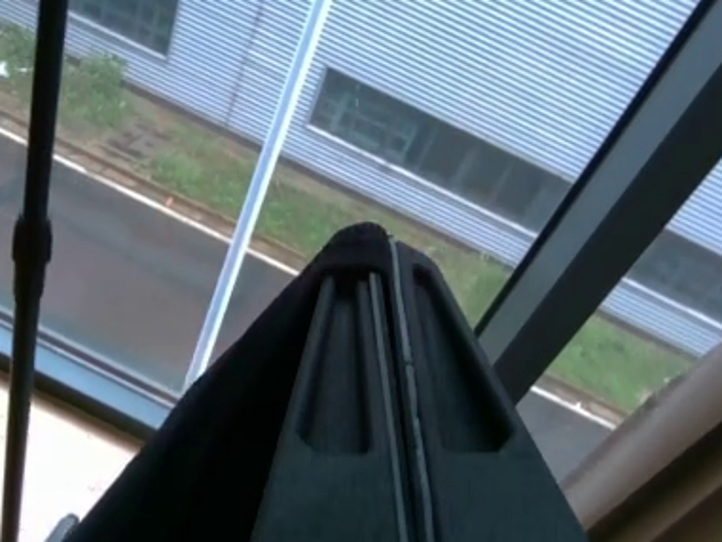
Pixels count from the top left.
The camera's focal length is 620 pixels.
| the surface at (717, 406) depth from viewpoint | 769 mm |
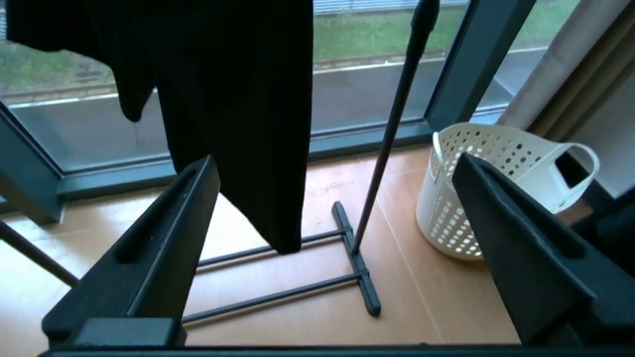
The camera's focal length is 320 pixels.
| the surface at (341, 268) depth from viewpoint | 1080 mm |
